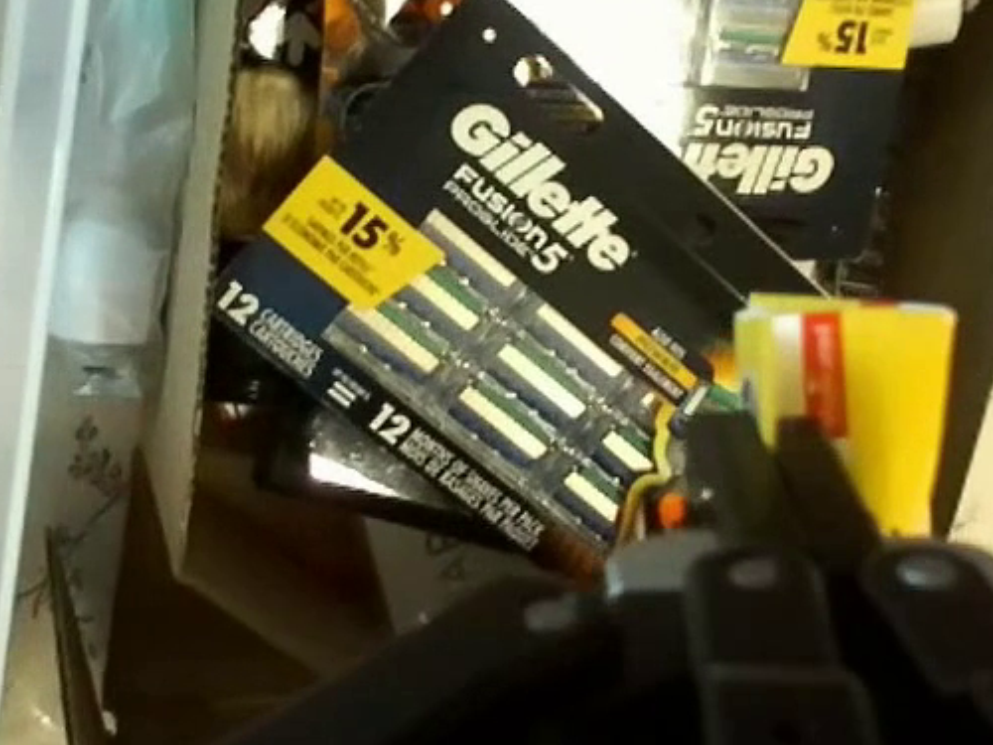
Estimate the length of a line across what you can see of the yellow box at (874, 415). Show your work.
True size ≈ 2.2 cm
Edge pixels: (752, 401), (943, 423)
Apparent size = √((943 - 752)² + (423 - 401)²) = 192 px
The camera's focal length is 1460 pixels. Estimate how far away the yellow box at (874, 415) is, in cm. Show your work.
Distance = focal length × true size / apparent size = 1460 × 2.2 / 192 = 16.7 cm
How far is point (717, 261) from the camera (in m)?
0.46
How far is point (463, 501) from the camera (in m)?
0.48
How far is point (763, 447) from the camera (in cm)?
15.7
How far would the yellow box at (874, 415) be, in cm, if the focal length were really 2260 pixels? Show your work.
Distance = focal length × true size / apparent size = 2260 × 2.2 / 192 = 25.9 cm
